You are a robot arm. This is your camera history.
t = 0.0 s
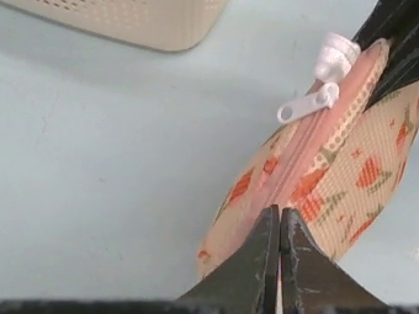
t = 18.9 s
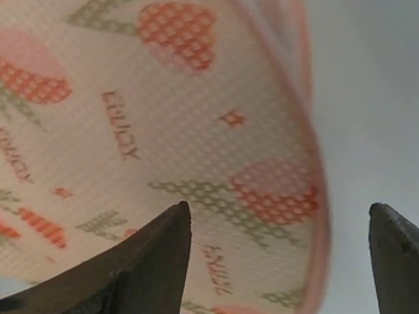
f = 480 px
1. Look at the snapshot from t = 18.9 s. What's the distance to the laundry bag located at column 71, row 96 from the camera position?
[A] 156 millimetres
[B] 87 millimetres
A
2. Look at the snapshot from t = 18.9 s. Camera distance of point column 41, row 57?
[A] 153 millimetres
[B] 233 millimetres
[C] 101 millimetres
A
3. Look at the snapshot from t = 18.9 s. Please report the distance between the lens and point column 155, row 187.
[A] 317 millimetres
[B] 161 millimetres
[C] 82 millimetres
B
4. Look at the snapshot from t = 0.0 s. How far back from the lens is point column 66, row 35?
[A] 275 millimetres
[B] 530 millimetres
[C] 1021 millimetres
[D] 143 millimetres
B
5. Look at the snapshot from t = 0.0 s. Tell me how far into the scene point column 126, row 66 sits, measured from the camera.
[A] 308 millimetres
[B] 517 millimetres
B
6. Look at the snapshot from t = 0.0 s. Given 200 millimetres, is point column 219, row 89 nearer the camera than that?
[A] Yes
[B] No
B
